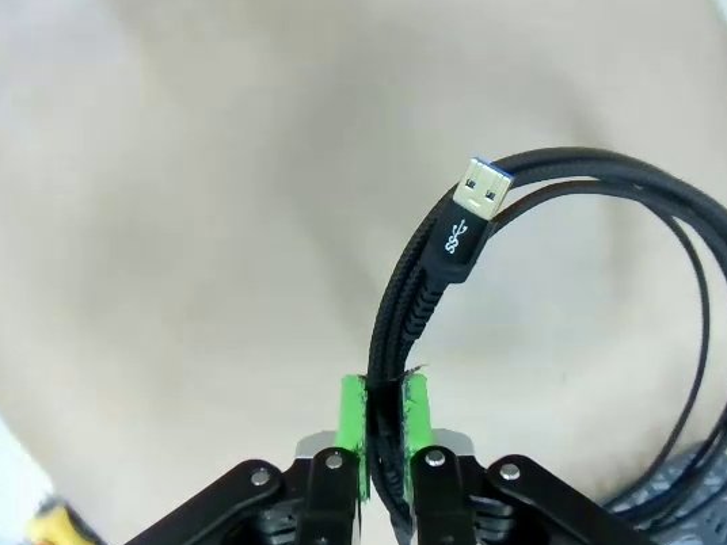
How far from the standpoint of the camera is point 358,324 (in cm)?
27.2

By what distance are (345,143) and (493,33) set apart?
0.10m

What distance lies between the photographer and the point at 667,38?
219 millimetres

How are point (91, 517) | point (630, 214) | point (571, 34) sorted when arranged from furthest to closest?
1. point (91, 517)
2. point (630, 214)
3. point (571, 34)

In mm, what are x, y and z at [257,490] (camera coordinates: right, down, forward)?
(-22, 45, 94)

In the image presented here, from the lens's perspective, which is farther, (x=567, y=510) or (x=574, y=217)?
(x=574, y=217)

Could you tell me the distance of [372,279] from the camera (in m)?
0.26

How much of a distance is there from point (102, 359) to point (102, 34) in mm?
201

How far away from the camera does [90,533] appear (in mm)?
503

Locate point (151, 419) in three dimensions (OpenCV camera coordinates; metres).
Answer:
(-0.142, 0.098, 0.297)

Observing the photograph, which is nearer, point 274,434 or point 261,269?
point 261,269

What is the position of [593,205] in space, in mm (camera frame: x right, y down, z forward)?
(126, -37, 248)

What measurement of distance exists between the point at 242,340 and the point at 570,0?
0.868 feet

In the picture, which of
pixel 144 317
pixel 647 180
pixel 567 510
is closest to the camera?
pixel 567 510

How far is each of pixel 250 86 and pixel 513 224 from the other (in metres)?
0.16

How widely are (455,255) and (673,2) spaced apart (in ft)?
0.78

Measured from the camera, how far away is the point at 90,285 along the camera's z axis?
27.1cm

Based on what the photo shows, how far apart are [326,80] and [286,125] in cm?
3.0

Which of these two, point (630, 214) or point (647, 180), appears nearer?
point (647, 180)

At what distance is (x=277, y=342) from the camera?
0.28 meters

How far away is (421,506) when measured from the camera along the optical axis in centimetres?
8.9

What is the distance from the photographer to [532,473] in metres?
0.10

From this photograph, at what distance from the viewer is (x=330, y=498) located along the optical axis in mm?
91
